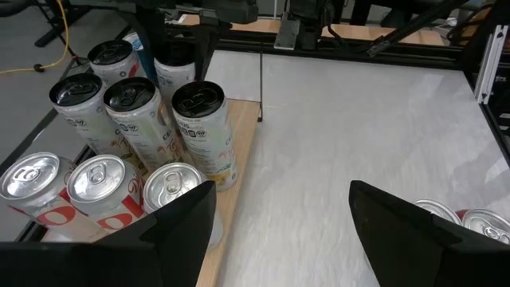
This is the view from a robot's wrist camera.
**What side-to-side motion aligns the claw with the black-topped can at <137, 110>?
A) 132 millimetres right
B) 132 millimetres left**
B)

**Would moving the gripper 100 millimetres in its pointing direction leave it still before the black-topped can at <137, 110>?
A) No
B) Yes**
B)

